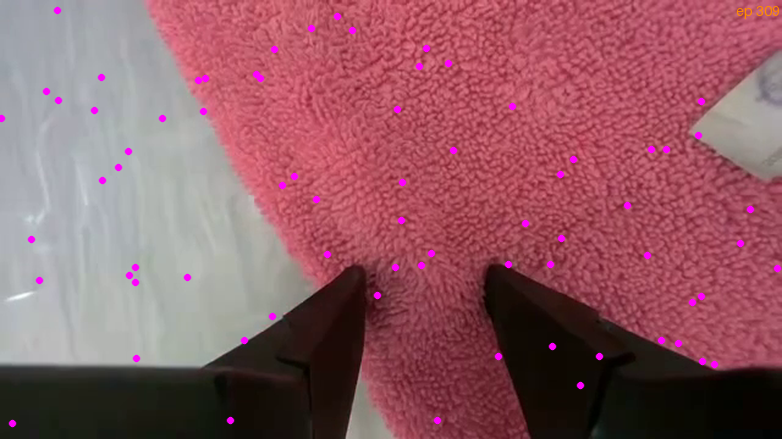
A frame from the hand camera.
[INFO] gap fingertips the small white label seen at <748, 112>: 89 millimeters.
